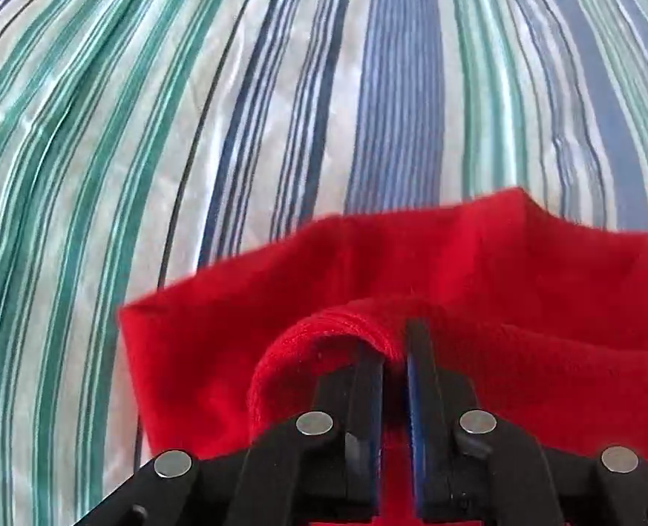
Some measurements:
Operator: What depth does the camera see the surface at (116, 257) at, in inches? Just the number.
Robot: 6.4
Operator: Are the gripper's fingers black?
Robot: Yes, they are black.
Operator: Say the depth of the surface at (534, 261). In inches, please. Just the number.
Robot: 8.8
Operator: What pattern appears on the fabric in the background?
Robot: Stripes.
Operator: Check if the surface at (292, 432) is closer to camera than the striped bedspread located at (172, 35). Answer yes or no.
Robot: Yes
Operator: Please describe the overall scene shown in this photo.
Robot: A black gripper with silver round fasteners is positioned at a piece of red fabric, part of which is bunched up around its fingers. The red fabric rests on a cloth with green, blue and white stripes.
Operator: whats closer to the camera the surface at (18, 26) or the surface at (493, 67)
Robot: surface at (18, 26)
